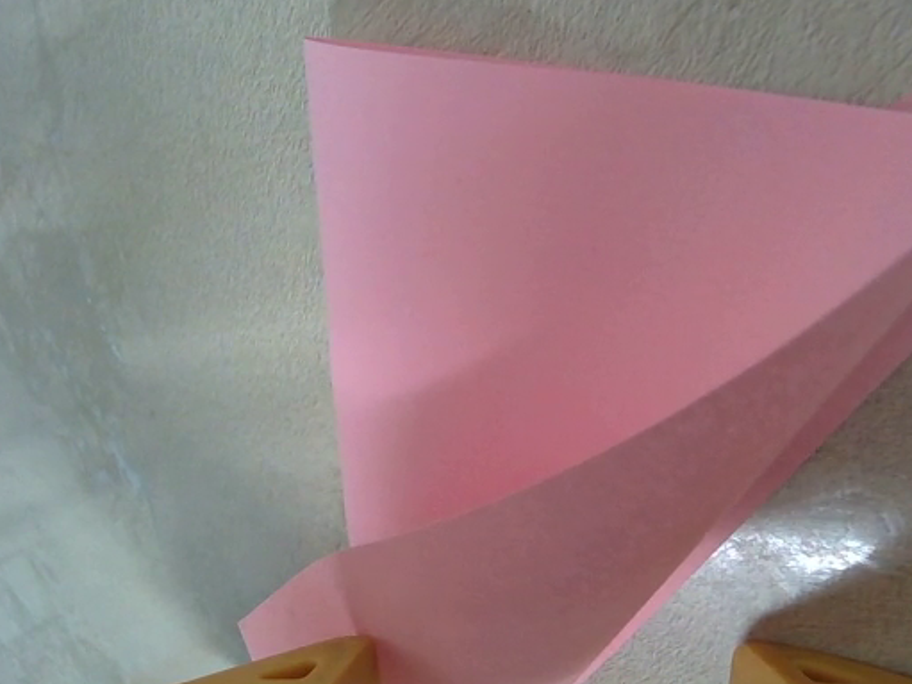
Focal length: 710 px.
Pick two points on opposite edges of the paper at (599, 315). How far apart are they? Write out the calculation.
Real span ≈ 8.0 cm
Edges: (321, 41), (775, 489)
Span in the image = √((775 - 321)² + (489 - 41)²) = 638 px
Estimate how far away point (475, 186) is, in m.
0.083
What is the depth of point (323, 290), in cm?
11.1
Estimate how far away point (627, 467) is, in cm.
8.5
